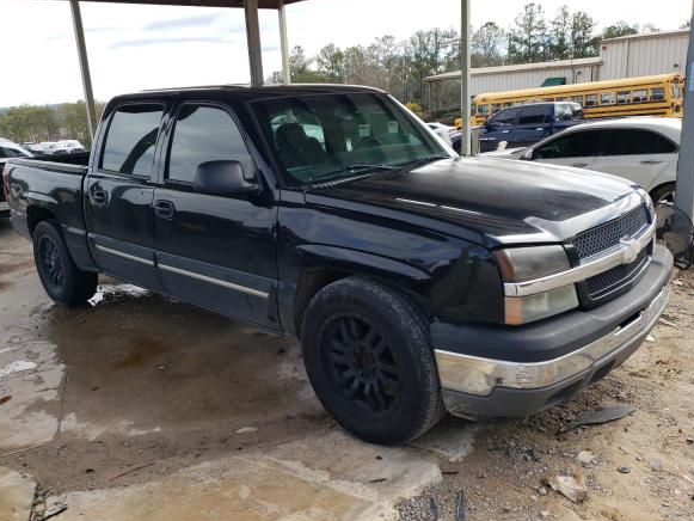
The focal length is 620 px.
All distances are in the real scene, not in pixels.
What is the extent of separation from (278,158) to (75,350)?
2613mm

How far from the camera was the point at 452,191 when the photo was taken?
10.7 ft

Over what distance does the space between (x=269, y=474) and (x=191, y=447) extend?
60 cm

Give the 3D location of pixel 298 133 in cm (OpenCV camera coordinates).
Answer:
(-31, -79, 387)

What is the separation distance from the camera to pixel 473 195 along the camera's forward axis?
3205mm

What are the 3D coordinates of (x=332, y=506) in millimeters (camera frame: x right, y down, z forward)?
(-66, 1116, 2840)

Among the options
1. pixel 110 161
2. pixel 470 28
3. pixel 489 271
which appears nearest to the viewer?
pixel 489 271

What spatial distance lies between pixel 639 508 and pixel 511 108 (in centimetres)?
1861

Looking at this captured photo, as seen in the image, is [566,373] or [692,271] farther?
[692,271]

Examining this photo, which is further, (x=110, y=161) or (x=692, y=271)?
(x=692, y=271)

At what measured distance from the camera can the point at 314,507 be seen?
284 cm

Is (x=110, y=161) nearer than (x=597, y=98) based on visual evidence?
Yes

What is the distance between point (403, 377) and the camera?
9.78 ft

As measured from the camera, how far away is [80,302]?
599cm

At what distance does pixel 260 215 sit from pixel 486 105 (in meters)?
22.4

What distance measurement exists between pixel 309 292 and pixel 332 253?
1.33ft

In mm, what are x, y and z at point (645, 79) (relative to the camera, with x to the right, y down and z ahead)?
(9693, -5879, 20402)

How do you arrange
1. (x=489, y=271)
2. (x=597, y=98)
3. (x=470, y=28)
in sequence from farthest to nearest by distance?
1. (x=597, y=98)
2. (x=470, y=28)
3. (x=489, y=271)

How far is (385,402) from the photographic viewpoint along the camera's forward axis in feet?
10.5

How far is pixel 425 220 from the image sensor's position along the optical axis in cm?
290

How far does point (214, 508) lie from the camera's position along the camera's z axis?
9.39ft

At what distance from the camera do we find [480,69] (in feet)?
135

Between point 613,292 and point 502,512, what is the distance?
1.18 meters
